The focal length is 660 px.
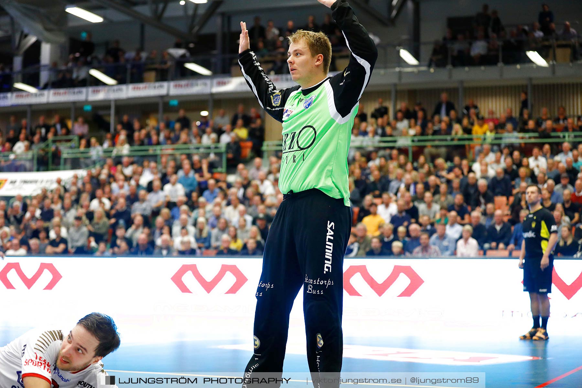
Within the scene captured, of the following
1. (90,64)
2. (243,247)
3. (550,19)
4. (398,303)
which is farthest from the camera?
(90,64)

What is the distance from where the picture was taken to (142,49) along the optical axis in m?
30.2

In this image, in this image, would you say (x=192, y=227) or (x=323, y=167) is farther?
(x=192, y=227)

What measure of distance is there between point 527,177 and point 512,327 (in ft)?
19.2

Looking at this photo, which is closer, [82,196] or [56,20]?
[82,196]

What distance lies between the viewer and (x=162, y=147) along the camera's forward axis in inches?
782

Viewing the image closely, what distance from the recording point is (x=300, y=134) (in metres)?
3.87

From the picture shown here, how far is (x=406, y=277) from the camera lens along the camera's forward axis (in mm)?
10672

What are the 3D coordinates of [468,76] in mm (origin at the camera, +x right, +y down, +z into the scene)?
(5996, -3963, 22219)

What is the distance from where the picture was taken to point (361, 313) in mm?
10742

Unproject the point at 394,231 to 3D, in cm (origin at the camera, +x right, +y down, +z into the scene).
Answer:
(219, 79, 1384)

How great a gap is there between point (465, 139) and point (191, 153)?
25.2 ft

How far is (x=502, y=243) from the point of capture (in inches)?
512

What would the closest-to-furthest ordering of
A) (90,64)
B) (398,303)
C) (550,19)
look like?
1. (398,303)
2. (550,19)
3. (90,64)

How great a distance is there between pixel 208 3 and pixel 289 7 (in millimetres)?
3427

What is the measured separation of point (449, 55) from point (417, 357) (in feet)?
56.0

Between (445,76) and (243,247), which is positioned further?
(445,76)

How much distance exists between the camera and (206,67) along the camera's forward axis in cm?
2583

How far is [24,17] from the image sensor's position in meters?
23.4

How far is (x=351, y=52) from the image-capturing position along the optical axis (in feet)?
12.0

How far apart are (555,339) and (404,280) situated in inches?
100

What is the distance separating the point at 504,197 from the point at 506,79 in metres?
8.73

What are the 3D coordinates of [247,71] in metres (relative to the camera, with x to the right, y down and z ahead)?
(-0.29, -0.83, 4.43)
